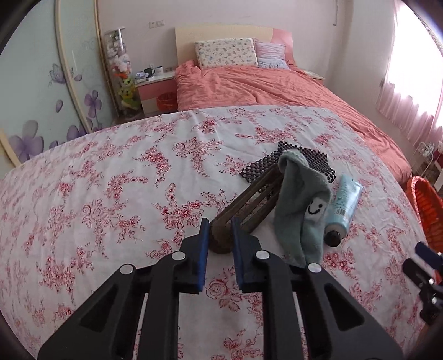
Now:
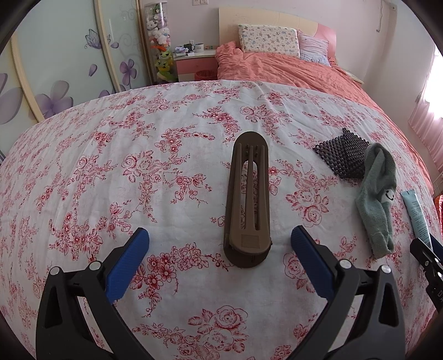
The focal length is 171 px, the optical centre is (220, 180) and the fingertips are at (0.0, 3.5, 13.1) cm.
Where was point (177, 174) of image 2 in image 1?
[120, 218]
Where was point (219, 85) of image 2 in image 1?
[159, 121]
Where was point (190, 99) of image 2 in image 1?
[132, 142]
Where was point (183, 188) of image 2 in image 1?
[124, 230]
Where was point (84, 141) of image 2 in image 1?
[52, 191]
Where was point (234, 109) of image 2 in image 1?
[167, 147]
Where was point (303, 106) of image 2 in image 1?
[237, 128]
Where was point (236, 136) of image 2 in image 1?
[165, 176]
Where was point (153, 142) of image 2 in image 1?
[102, 190]
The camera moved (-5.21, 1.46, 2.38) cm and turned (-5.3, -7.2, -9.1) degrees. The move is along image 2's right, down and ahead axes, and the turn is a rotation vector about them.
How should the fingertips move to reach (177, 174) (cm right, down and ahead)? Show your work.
Match in image 1: (120, 218)
Lens distortion: too large to triangulate
Depth ≈ 14.4 cm
Right of the camera = (x − centre x) × depth / focal length = (177 − 220) × 14.4 / 171 = -3.6 cm
Down from the camera = (y − centre y) × depth / focal length = (174 − 180) × 14.4 / 171 = -0.5 cm
From the fingertips = (right, down, depth) − fingertips = (-3.6, -0.5, 14.4) − (0.0, 3.5, 13.1) = (-3.6, -4.0, 1.3) cm
Would closing now pinch that exact spot? no
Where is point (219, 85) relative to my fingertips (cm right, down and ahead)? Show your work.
Match in image 1: (159, 121)
Lens distortion: too large to triangulate
Depth ≈ 25.4 cm
Right of the camera ≈ -0.2 cm
Down from the camera ≈ -15.9 cm
From the fingertips = (right, down, depth) − fingertips = (-0.2, -15.9, 25.4) − (0.0, 3.5, 13.1) = (-0.2, -19.4, 12.3) cm
Would closing now pinch that exact spot? no
